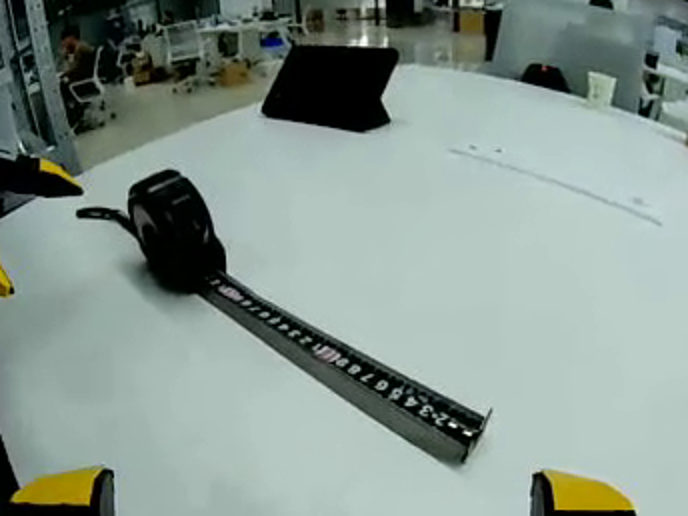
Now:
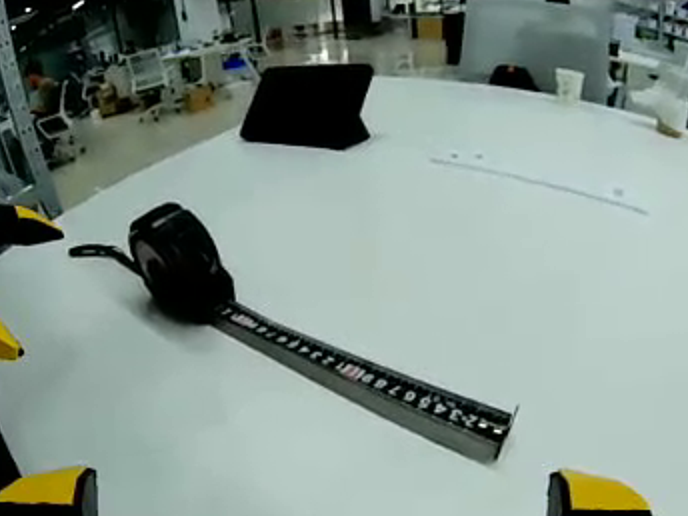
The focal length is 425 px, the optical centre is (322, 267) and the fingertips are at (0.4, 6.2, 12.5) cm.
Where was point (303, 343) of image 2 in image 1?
[284, 320]
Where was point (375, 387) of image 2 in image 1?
[348, 372]
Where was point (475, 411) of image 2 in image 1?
[446, 409]
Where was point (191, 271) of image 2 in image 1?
[183, 238]
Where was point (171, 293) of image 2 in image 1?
[161, 258]
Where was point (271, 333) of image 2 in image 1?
[254, 307]
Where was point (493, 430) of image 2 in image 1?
[462, 432]
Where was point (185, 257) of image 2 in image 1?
[177, 224]
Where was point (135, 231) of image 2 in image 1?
[133, 194]
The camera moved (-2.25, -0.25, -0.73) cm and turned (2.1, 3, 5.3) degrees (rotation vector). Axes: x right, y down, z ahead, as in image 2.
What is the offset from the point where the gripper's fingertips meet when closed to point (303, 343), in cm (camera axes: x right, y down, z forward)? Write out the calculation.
Match in image 1: (284, 320)
Lens distortion: small
Without the rotation = (284, 320) rotated by (-2.1, -3, -5.3) degrees = (267, 341)
Parallax in x = 267 - 303 = -36 px
Pixels from centre = 267 - 322 = -55 px
Depth = (focal length × move right - pixels from centre × move ahead) / parallax = (425 × (-2.25) - (-55) × (-0.73)) / (-36) = (-956.25 - 40.15) / (-36) = -996.4 / (-36) = 27.7 cm
Right of the camera = (x - centre x) × depth / focal length = (303 - 322) × 27.7 / 425 = -1.2 cm
Down from the camera = (y - centre y) × depth / focal length = (343 - 267) × 27.7 / 425 = 5.0 cm
Offset = (right, down, depth) - fingertips = (-1.2, 5.0, 27.7) - (0.4, 6.2, 12.5) = (-1.6, -1.2, 15.2) cm
Is that point where the fingertips would close? no
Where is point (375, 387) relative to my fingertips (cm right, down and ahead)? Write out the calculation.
Match in image 1: (348, 372)
Lens distortion: small
Without the rotation = (348, 372) rotated by (-2.1, -3, -5.3) degrees = (336, 387)
Parallax in x = 336 - 375 = -39 px
Pixels from centre = 336 - 322 = 14 px
Depth = (focal length × move right - pixels from centre × move ahead) / parallax = (425 × (-2.25) - 14 × (-0.73)) / (-39) = (-956.25 - (-10.22)) / (-39) = -946.03 / (-39) = 24.3 cm
Right of the camera ≈ 3.1 cm
Down from the camera ≈ 7.1 cm
Offset = (right, down, depth) - fingertips = (3.1, 7.1, 24.3) - (0.4, 6.2, 12.5) = (2.7, 0.9, 11.8) cm
Is that point where the fingertips would close? no
